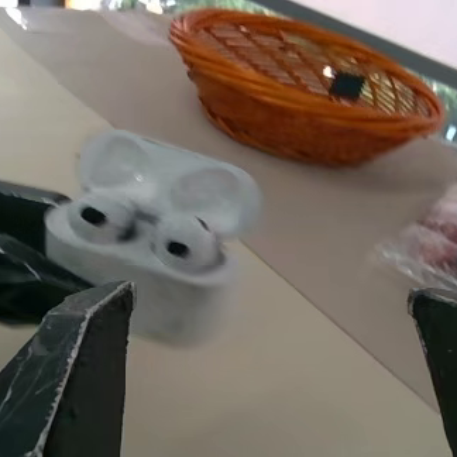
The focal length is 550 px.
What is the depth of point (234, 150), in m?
0.486
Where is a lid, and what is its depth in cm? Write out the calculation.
Position in the image: (164, 178)
Opposite edges: (80, 154), (259, 210)
Size in pixels = √((259 - 80)² + (210 - 154)²) = 188 px
Physical size ≈ 5.2 cm
Depth = focal length × physical size / size in pixels = 550 × 5.2 / 188 = 15.2 cm
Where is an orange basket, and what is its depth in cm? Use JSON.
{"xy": [268, 95], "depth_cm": 43.3}
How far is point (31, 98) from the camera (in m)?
0.475
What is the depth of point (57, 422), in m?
0.063
